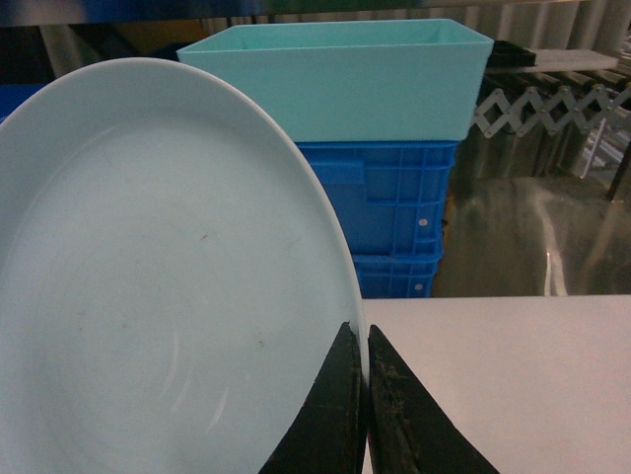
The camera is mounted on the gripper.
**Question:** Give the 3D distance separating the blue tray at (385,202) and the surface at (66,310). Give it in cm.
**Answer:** Close to 39.3 cm.

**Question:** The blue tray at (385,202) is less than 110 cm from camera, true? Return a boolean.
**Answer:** True

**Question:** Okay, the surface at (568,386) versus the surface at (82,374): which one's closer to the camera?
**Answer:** The surface at (82,374) is nearer the lens.

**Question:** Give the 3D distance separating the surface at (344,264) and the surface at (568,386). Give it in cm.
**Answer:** ~45.0 cm

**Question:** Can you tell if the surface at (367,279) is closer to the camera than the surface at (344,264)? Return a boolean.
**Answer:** False

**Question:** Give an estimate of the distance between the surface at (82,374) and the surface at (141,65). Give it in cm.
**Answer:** Best guess: 10.7 cm.

